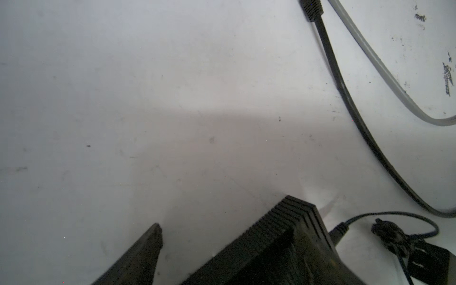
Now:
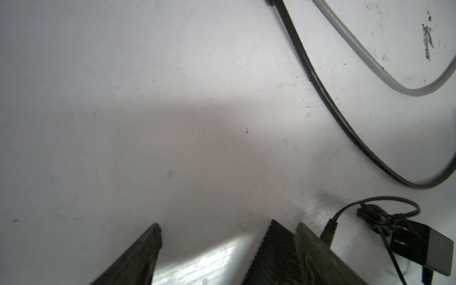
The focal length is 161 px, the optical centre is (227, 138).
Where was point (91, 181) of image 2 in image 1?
[149, 129]
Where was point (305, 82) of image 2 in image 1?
[333, 90]
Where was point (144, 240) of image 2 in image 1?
on the gripper
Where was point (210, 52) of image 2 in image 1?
[257, 49]
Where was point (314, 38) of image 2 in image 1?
[343, 55]
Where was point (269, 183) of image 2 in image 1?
[294, 171]
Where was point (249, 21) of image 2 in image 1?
[291, 30]
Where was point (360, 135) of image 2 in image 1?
[381, 148]
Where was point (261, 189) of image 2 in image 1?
[286, 174]
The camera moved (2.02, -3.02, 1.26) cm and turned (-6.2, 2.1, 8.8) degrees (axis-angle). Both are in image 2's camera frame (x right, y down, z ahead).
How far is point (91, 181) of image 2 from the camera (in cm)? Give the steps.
Same point in image 1: (149, 129)
Lens distortion: small
Without the rotation = (149, 129) rotated by (6.2, -2.1, -8.8) degrees = (139, 124)
Disparity in y = 124 - 181 = -57 px
Pixels from centre = 124 - 138 = -14 px
Depth = (focal length * move down - pixels from centre * move ahead) / disparity = (161 * (-3.02) - (-14) * 1.26) / (-57) = (-486.22 - (-17.64)) / (-57) = -468.58 / (-57) = 8.2 cm
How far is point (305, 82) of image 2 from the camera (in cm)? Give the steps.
Same point in image 1: (333, 90)
Lens distortion: small
Without the rotation = (333, 90) rotated by (6.2, -2.1, -8.8) degrees = (319, 56)
Disparity in y = 56 - 82 = -26 px
Pixels from centre = 56 - 138 = -82 px
Depth = (focal length * move down - pixels from centre * move ahead) / disparity = (161 * (-3.02) - (-82) * 1.26) / (-26) = (-486.22 - (-103.32)) / (-26) = -382.9 / (-26) = 14.7 cm
